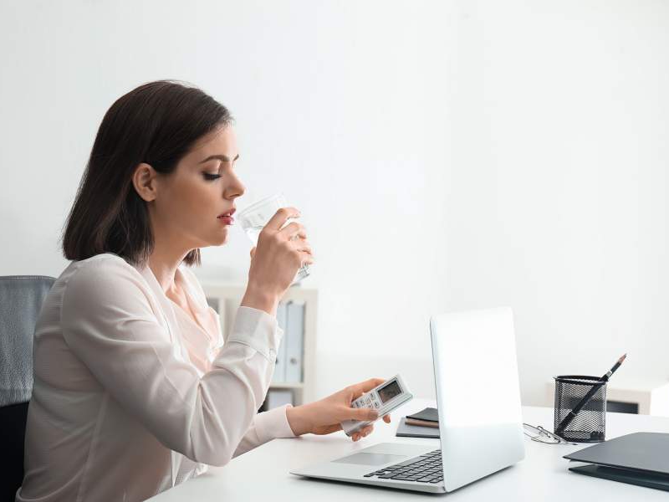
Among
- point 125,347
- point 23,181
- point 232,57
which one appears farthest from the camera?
point 232,57

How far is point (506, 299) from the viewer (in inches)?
151

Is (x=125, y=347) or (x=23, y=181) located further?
(x=23, y=181)

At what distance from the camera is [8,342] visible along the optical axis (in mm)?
1343

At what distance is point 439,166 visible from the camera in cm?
388

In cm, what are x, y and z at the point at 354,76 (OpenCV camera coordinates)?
(9, -79, 373)

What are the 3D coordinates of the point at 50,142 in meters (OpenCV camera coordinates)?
(-0.99, -0.38, 2.88)

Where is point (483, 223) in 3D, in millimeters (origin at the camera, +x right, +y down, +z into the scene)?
(701, -128, 3872)

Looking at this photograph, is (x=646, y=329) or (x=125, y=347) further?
(x=646, y=329)

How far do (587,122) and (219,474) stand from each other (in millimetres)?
3042

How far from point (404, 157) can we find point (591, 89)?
0.91 metres

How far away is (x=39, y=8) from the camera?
2.82 m

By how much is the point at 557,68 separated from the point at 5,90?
238 centimetres

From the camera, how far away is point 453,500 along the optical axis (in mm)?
1037

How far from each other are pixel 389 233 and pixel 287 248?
8.17ft

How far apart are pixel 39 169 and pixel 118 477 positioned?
1.84 m

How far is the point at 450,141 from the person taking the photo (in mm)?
3901

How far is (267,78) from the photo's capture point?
3518 mm

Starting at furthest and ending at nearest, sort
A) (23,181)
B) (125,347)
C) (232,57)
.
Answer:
(232,57) → (23,181) → (125,347)

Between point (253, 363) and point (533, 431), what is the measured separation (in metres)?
0.56

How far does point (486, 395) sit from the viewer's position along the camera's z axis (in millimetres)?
1181

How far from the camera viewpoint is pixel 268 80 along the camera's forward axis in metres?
3.52

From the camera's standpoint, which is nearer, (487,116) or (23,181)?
(23,181)
